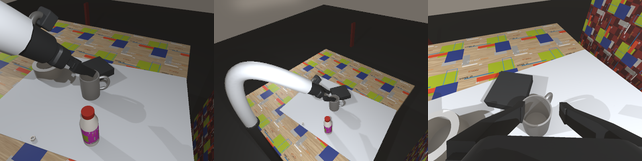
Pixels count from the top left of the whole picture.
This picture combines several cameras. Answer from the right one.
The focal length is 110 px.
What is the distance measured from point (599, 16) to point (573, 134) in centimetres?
66.9

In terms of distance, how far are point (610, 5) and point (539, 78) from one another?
53.9 centimetres

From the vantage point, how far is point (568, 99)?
0.32 meters

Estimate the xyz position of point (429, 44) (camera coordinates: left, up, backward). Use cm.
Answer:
(188.1, 64.1, -191.3)

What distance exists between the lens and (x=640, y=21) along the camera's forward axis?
441mm

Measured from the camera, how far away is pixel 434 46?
0.53 m

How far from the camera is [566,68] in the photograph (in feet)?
1.32

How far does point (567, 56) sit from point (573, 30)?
2.47 metres

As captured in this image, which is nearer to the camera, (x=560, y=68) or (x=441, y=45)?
(x=560, y=68)

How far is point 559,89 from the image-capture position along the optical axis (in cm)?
34.3

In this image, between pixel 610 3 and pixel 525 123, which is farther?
pixel 610 3

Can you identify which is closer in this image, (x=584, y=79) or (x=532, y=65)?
(x=584, y=79)

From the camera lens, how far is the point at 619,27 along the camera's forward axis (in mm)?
523

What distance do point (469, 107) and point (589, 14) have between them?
2.658 feet

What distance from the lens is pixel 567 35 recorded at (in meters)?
0.56

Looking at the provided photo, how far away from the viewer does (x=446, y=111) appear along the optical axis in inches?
9.97

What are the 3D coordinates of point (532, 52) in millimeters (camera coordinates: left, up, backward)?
(11, 123, -474)
